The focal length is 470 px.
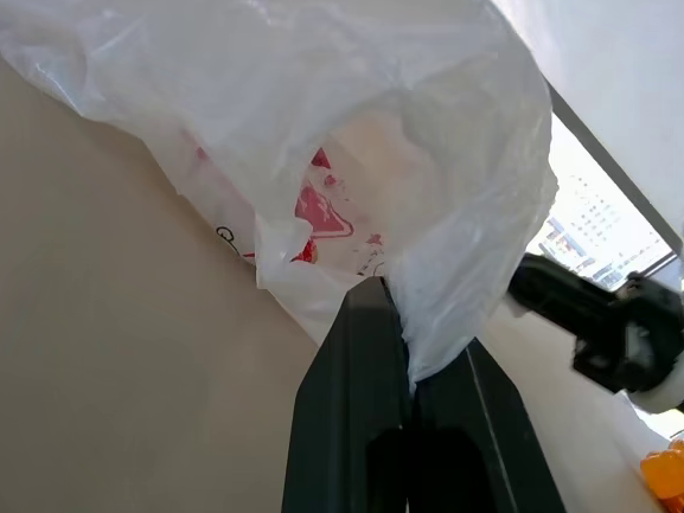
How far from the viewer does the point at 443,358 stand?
0.222 feet

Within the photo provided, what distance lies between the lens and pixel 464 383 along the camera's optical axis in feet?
0.210

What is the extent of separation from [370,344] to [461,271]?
19 millimetres

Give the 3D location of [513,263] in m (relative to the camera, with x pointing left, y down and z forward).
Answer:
(-0.028, 0.001, 0.076)

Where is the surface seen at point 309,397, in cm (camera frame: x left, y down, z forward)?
(0.4, 2.0, 6.5)

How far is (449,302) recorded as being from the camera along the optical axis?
0.072 metres

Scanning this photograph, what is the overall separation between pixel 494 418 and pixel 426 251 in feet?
0.093

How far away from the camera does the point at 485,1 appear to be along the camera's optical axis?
0.284 feet

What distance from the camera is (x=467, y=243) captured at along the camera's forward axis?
0.075 m

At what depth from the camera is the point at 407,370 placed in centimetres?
6.7

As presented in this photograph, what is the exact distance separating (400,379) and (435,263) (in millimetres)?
21

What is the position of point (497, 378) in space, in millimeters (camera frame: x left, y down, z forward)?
(-22, 17, 65)

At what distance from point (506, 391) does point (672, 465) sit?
49.3 cm

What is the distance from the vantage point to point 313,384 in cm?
6.6

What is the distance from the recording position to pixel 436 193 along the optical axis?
0.083 metres

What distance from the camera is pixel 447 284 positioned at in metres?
0.074
